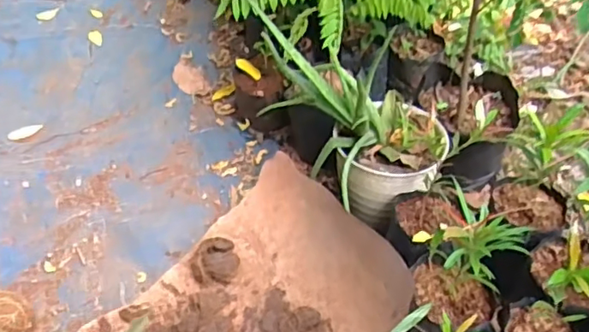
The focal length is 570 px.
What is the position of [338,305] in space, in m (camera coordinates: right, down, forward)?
(0.066, 0.207, 0.854)

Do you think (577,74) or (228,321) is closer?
(228,321)

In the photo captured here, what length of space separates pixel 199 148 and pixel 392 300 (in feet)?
1.706

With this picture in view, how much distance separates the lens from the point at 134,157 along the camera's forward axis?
3.630ft

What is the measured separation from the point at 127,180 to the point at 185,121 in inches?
6.93

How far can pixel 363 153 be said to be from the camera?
0.848m

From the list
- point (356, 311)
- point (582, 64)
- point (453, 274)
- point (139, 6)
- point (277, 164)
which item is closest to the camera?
point (453, 274)

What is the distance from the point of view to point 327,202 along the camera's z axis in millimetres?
866

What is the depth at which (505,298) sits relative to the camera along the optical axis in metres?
0.794

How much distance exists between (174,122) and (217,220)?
26.7cm

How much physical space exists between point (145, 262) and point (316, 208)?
30.2 centimetres

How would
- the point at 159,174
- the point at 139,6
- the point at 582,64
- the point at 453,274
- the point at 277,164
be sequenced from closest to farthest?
the point at 453,274
the point at 277,164
the point at 159,174
the point at 582,64
the point at 139,6

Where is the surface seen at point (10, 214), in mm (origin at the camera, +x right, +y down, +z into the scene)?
(-506, 86, 1023)

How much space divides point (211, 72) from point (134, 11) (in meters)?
0.295

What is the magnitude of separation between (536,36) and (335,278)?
77.5 cm

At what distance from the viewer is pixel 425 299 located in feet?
2.445

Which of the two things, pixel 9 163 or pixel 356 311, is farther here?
pixel 9 163

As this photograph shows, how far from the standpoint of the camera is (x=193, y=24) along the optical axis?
4.460ft

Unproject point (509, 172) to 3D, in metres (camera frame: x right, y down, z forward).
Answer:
(0.372, 0.011, 0.990)

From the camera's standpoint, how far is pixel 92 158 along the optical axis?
1.110m

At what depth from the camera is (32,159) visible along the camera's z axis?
110.0cm

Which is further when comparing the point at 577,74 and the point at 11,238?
the point at 577,74

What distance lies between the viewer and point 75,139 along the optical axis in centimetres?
113.5
